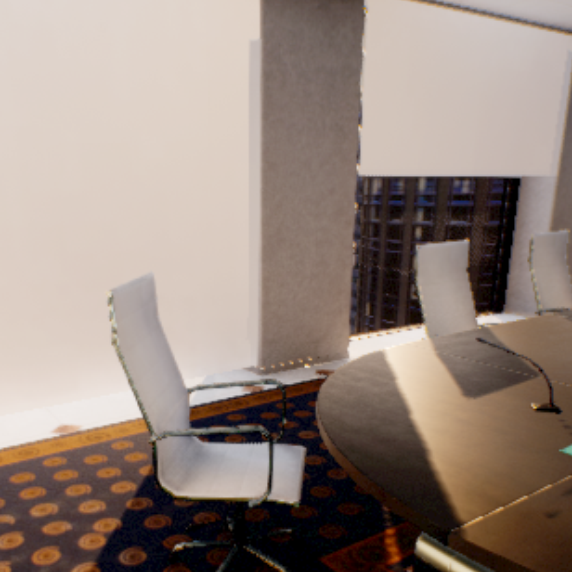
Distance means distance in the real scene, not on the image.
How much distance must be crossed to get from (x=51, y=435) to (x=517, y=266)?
19.5 feet

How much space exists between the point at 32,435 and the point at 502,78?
77.1m

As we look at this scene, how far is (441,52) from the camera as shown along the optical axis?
74847 millimetres

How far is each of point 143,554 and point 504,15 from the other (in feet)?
19.2

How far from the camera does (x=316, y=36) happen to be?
491cm

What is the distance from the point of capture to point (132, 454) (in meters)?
3.35

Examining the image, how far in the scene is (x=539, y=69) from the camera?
7.30 metres

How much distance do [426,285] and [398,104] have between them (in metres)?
79.5

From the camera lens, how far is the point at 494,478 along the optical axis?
5.20 ft

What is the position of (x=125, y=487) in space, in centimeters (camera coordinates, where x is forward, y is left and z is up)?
(294, 85, -107)

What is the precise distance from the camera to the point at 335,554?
2416 mm

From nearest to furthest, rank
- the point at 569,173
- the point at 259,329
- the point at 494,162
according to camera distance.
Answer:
the point at 259,329, the point at 569,173, the point at 494,162

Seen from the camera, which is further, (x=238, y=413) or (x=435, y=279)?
(x=238, y=413)

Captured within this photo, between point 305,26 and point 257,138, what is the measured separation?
34.7 inches

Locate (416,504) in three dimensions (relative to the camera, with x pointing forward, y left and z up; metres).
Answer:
(1.43, -0.32, -0.54)

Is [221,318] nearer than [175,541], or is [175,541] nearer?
[175,541]

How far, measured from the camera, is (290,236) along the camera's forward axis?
499 cm

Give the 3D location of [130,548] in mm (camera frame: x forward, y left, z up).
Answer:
(2391, 676, -1149)

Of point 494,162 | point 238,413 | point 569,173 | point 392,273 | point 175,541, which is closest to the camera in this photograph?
point 175,541

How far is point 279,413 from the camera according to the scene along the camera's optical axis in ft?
13.4

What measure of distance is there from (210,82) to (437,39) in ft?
251

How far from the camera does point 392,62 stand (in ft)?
262

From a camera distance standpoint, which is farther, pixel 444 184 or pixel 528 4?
pixel 444 184
